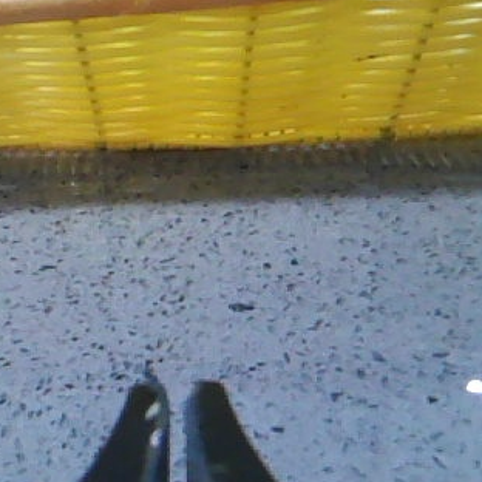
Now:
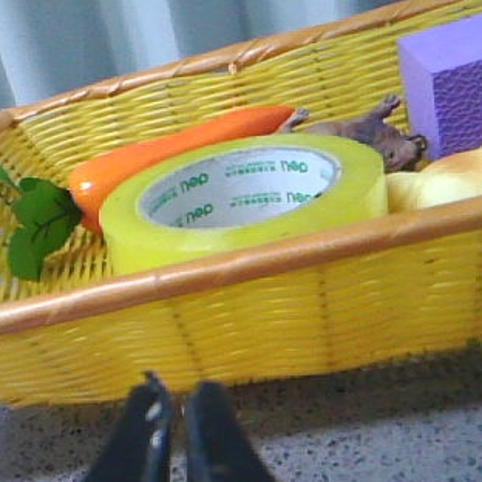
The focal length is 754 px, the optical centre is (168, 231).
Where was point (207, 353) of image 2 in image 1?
[109, 103]
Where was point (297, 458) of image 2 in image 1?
[189, 224]
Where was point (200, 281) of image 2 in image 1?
[115, 4]
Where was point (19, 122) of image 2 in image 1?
out of view
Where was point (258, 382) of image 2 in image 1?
[159, 149]
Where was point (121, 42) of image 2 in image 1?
out of view
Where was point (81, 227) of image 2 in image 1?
out of view
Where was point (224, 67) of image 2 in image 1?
out of view
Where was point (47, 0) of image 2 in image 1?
out of view
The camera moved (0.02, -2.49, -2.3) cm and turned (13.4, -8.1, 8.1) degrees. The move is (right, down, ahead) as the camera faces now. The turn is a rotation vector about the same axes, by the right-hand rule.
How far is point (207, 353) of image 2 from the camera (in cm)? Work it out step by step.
Same point in image 1: (109, 103)
Lens distortion: small
Corrected for the turn = (109, 103) rotated by (-13.4, 8.1, -8.1) degrees = (211, 282)
Shift in y = 282 - 353 = -71 px
Pixels from centre = 282 - 231 = 51 px
Depth = (focal length * move down - pixels from centre * move ahead) / shift = (754 * (-2.49) - 51 * (-2.3)) / (-71) = (-1877.46 - (-117.3)) / (-71) = -1760.16 / (-71) = 24.8 cm
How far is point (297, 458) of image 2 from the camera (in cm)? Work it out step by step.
Same point in image 1: (189, 224)
Lens distortion: small
Corrected for the turn = (189, 224) rotated by (-13.4, 8.1, -8.1) degrees = (310, 393)
Shift in y = 393 - 458 = -65 px
Pixels from centre = 393 - 231 = 162 px
Depth = (focal length * move down - pixels from centre * move ahead) / shift = (754 * (-2.49) - 162 * (-2.3)) / (-65) = (-1877.46 - (-372.6)) / (-65) = -1504.86 / (-65) = 23.2 cm
